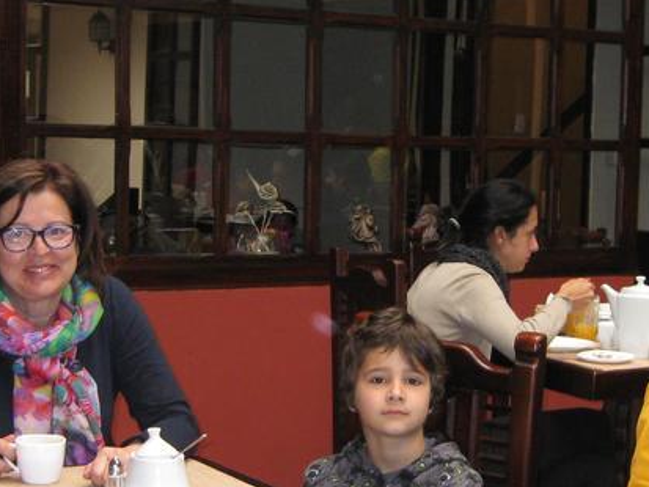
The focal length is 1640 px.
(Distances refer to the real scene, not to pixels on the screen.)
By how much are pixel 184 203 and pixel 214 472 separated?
2164 mm

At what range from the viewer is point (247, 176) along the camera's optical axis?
5.17 m

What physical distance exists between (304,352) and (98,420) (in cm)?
209

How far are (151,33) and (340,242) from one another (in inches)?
37.1

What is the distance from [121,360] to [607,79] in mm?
3223

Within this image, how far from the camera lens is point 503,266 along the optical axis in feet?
14.9

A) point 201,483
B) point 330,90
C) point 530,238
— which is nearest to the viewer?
point 201,483

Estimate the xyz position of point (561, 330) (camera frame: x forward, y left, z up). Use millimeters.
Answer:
(4726, -686, -252)

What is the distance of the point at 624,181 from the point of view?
242 inches

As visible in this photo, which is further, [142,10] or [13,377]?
[142,10]

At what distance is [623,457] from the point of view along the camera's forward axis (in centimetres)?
490

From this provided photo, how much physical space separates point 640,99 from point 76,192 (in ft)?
11.2

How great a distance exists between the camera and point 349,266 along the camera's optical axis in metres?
5.26

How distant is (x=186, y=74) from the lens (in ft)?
16.5

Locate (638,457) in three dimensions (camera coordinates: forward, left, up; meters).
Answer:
(2.84, -0.55, -0.37)

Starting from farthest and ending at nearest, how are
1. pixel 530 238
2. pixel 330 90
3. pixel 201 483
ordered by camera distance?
pixel 330 90, pixel 530 238, pixel 201 483

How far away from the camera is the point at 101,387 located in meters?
3.30

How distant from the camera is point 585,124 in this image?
6.01m

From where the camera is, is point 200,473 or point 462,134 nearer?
point 200,473

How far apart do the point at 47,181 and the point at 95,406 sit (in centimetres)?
44

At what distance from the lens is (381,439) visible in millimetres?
2980

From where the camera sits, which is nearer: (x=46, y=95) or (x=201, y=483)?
(x=201, y=483)

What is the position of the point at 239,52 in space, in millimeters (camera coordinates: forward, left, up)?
(5148, 264, 594)
